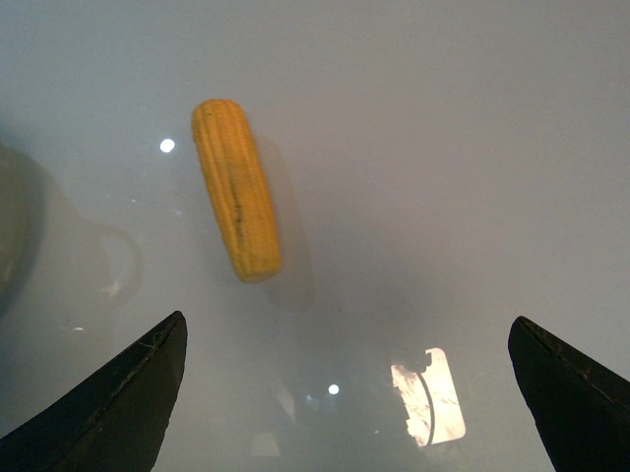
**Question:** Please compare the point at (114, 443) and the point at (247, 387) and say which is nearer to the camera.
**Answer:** Looking at the point at (114, 443) and the point at (247, 387), the camera sits closer to the point at (114, 443).

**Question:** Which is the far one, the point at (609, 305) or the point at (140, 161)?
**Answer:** Of the two, the point at (609, 305) and the point at (140, 161), the farther is the point at (140, 161).

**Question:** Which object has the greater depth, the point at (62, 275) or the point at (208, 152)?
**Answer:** As for the point at (62, 275) and the point at (208, 152), the farther away is the point at (62, 275).

